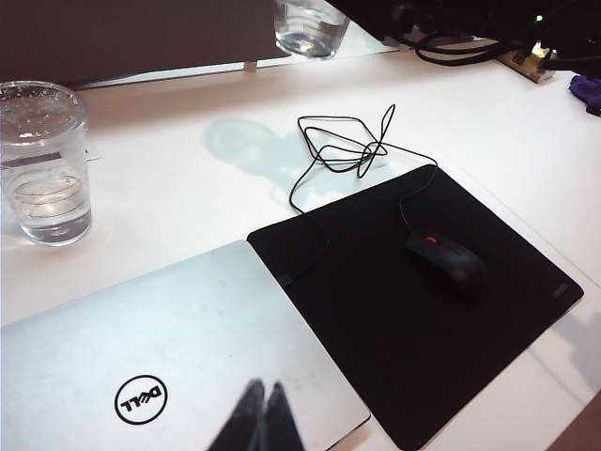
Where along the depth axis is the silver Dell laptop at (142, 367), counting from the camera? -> Its depth is about 36.6 centimeters.
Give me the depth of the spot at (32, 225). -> I'd estimate 41.9 centimeters.
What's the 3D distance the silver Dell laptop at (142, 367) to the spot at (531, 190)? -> 64.6 centimeters or so.
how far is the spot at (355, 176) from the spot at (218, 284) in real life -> roughly 29.1 centimeters
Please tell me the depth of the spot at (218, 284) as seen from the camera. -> Close to 43.8 centimeters.
